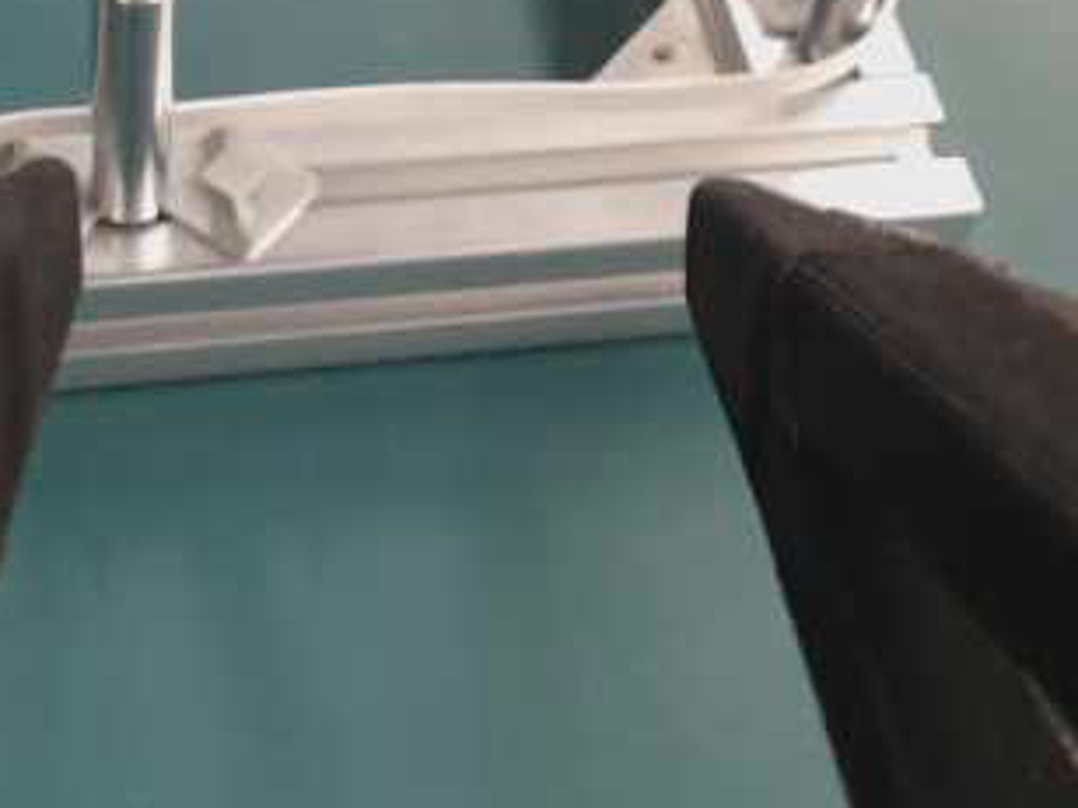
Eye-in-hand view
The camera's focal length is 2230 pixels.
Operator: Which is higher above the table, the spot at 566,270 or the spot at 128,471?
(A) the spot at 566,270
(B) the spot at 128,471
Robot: A
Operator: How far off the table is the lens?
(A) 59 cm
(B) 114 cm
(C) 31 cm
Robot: C
